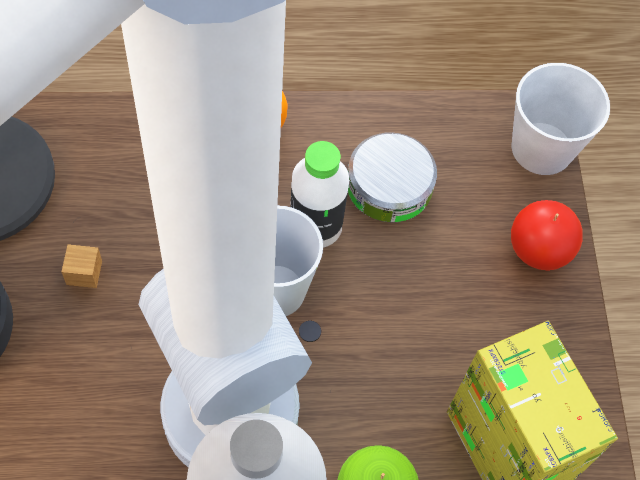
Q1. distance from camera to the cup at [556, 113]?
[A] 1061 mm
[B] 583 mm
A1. [A]

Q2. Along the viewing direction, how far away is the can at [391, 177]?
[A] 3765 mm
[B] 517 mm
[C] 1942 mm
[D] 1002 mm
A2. [D]

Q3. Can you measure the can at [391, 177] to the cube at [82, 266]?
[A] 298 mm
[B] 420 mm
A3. [A]

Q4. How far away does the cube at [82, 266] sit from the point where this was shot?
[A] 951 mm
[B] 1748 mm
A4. [A]

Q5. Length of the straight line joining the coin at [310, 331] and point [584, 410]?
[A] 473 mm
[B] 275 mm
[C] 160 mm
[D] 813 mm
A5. [B]

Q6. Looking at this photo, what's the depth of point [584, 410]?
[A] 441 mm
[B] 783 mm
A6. [B]

